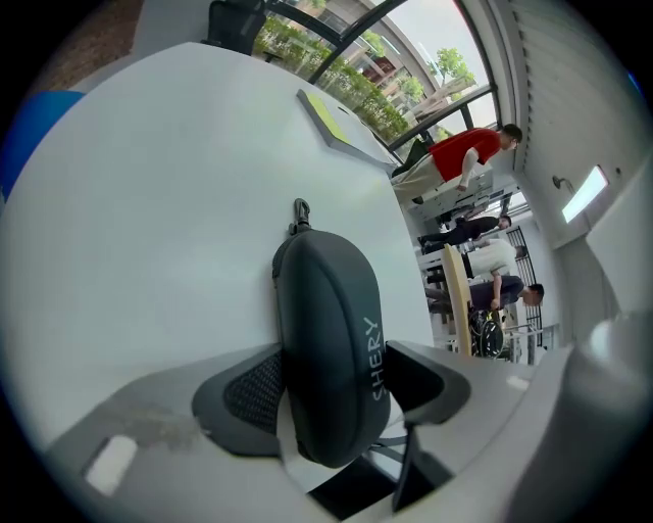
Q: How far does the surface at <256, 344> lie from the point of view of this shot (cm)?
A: It's about 9.4 centimetres away.
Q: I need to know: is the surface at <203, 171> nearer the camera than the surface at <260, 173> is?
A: Yes
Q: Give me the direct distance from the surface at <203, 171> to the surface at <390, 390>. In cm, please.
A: Roughly 22.8 centimetres in a straight line.
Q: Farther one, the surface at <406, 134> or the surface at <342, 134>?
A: That would be the surface at <406, 134>.
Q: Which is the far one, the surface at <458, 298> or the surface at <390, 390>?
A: The surface at <458, 298> is further.
